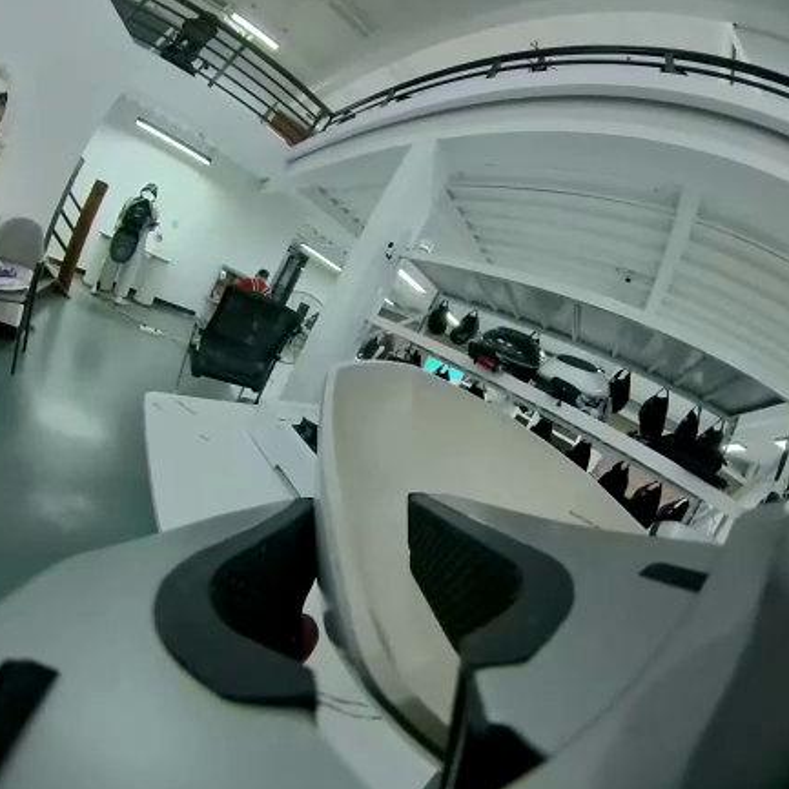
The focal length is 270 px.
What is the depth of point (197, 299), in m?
4.002
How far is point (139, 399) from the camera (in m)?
1.722
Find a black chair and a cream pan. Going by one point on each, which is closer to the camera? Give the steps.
Black chair: pixel (243, 334), depth ≈ 157.9 cm
Cream pan: pixel (500, 450), depth ≈ 18.7 cm
Depths: 18.7 < 157.9
Closer: cream pan
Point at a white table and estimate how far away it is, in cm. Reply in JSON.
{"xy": [199, 450], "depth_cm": 43.0}
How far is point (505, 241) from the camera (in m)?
2.621
